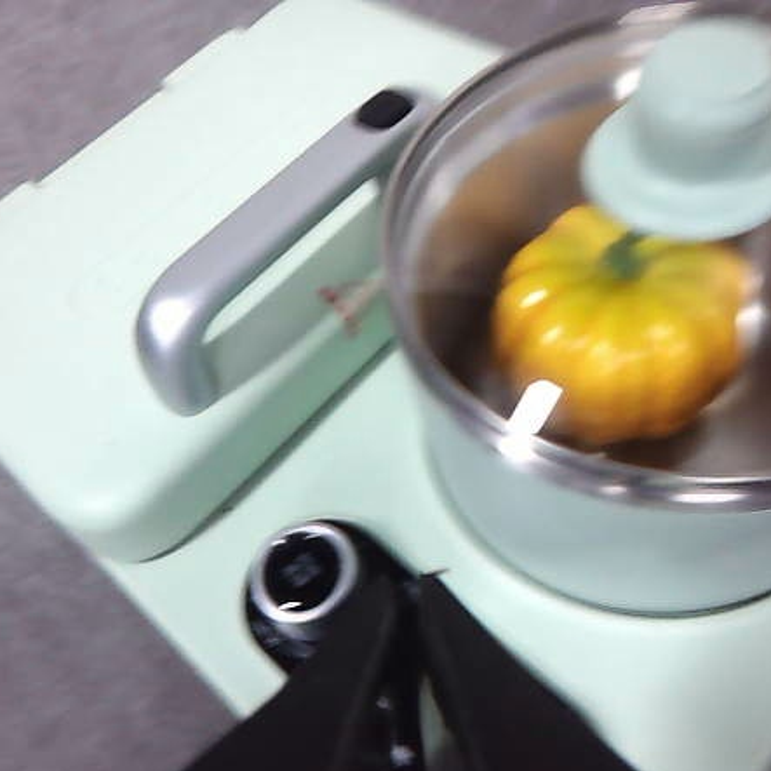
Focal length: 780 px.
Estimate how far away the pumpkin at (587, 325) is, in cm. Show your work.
Real span ~ 7.8 cm
Endpoints: (498, 297), (736, 372)
Apparent span = sqrt((736 - 498)**2 + (372 - 297)**2) = 250 px
Depth = focal length * real span / apparent span = 780 * 7.8 / 250 = 24.3 cm
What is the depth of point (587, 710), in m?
0.233
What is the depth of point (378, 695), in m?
0.096
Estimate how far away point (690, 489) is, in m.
0.168
